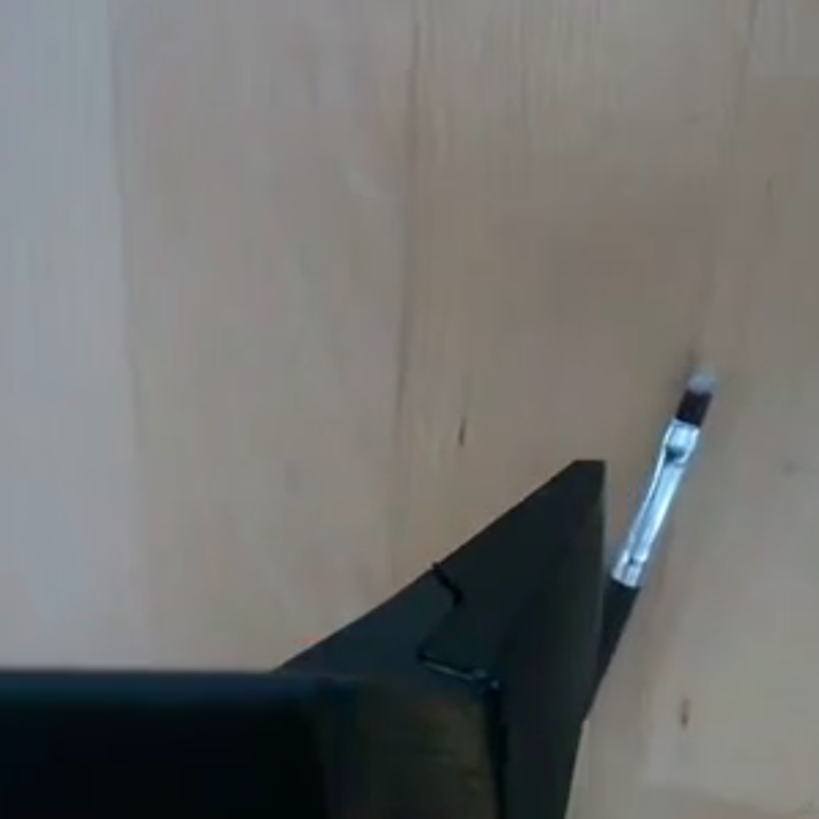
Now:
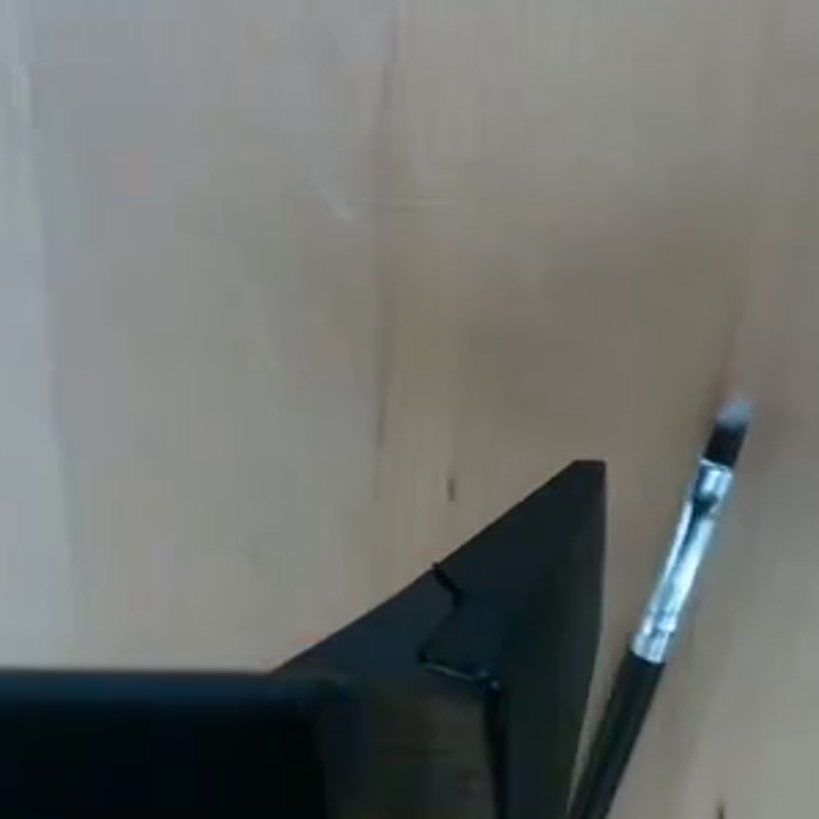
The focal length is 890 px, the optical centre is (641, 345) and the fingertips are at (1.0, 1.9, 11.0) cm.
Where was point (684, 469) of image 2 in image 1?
[659, 425]
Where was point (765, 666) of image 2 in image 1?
[725, 592]
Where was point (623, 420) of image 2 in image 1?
[607, 383]
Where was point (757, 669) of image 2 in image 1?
[718, 594]
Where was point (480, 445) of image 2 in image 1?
[485, 401]
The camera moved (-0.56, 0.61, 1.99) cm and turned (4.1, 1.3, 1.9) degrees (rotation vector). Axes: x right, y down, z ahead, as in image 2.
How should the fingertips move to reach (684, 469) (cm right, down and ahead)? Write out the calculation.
Same point in image 1: (659, 425)
Lens distortion: small
With the camera's turn undone = (659, 425) rotated by (-4.1, -1.3, -1.9) degrees = (643, 489)
Parallax in x = 643 - 684 = -41 px
Pixels from centre = 643 - 641 = 2 px
Depth = (focal length × move right - pixels from centre × move ahead) / parallax = (890 × (-0.56) - 2 × 1.99) / (-41) = (-498.4 - 3.98) / (-41) = -502.38 / (-41) = 12.3 cm
Right of the camera = (x - centre x) × depth / focal length = (684 - 641) × 12.3 / 890 = 0.6 cm
Down from the camera = (y - centre y) × depth / focal length = (469 - 345) × 12.3 / 890 = 1.7 cm
From the fingertips = (right, down, depth) - fingertips = (0.6, 1.7, 12.3) - (1.0, 1.9, 11.0) = (-0.4, -0.2, 1.3) cm
If I closed now, would that point be between the fingertips? maybe
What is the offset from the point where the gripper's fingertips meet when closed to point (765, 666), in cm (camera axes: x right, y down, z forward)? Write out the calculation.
Same point in image 1: (725, 592)
Lens distortion: small
With the camera's turn undone = (725, 592) rotated by (-4.1, -1.3, -1.9) degrees = (716, 659)
Parallax in x = 716 - 765 = -49 px
Pixels from centre = 716 - 641 = 75 px
Depth = (focal length × move right - pixels from centre × move ahead) / parallax = (890 × (-0.56) - 75 × 1.99) / (-49) = (-498.4 - 149.25) / (-49) = -647.65 / (-49) = 13.2 cm
Right of the camera = (x - centre x) × depth / focal length = (765 - 641) × 13.2 / 890 = 1.8 cm
Down from the camera = (y - centre y) × depth / focal length = (666 - 345) × 13.2 / 890 = 4.8 cm
From the fingertips = (right, down, depth) - fingertips = (1.8, 4.8, 13.2) - (1.0, 1.9, 11.0) = (0.8, 2.9, 2.2) cm
If I closed now, would that point be between the fingertips? no
